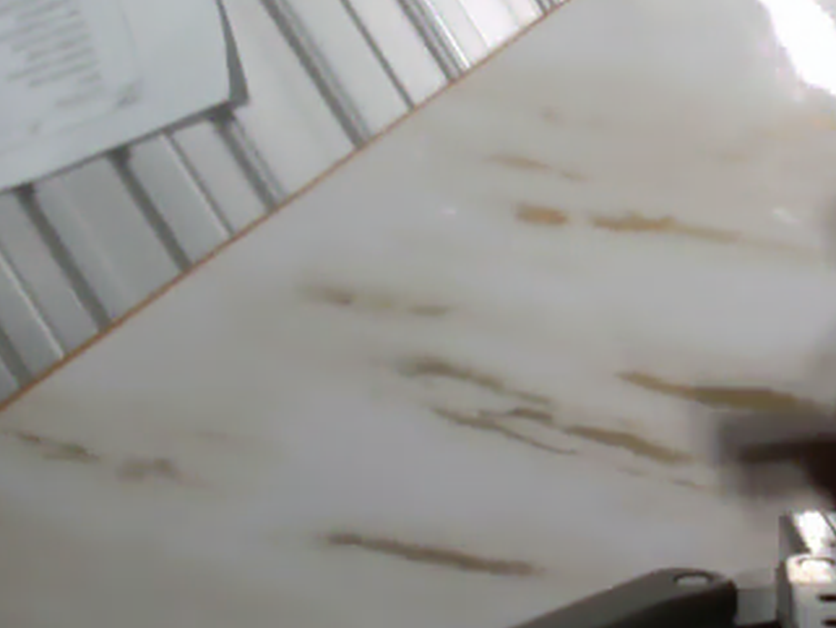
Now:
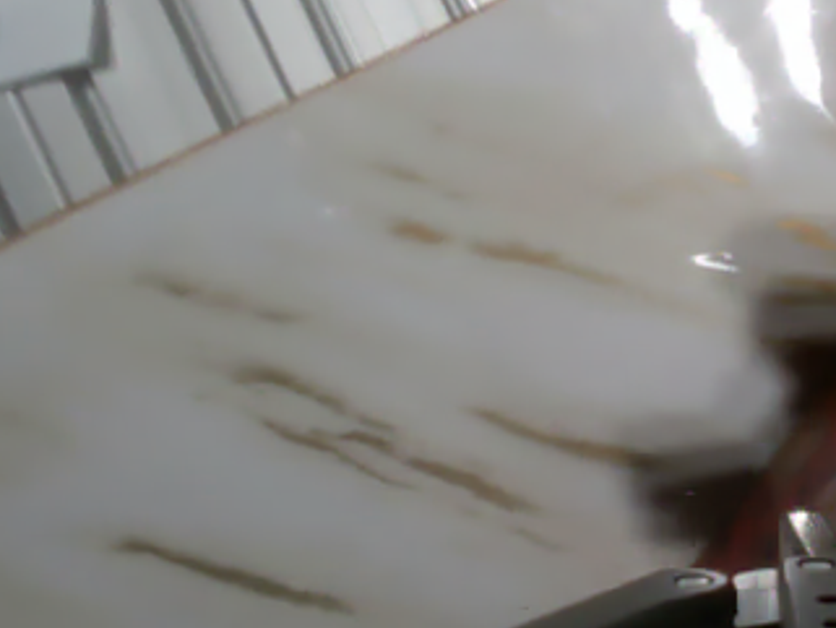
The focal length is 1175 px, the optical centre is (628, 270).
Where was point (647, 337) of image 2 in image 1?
[766, 283]
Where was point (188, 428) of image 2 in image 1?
[363, 420]
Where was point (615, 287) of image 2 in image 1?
[731, 241]
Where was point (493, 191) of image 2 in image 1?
[605, 167]
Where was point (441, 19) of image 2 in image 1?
[534, 14]
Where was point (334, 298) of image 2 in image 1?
[475, 286]
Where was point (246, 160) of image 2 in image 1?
[380, 171]
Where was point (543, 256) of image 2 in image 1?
[659, 221]
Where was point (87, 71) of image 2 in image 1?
[228, 108]
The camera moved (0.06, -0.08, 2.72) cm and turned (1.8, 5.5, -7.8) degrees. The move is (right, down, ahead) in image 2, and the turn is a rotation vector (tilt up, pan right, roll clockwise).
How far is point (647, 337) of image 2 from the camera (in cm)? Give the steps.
In image 1: (766, 283)
Lens distortion: small
With the camera's turn undone = (766, 283) rotated by (-1.8, -5.5, 7.8) degrees = (647, 331)
Parallax in y = 331 - 337 = -6 px, too small to triangulate
Depth by eye ~ 40.1 cm
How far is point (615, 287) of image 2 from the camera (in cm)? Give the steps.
In image 1: (731, 241)
Lens distortion: small
With the camera's turn undone = (731, 241) rotated by (-1.8, -5.5, 7.8) degrees = (619, 284)
Parallax in x = 619 - 615 = 4 px, too small to triangulate
Depth by eye ~ 40.1 cm
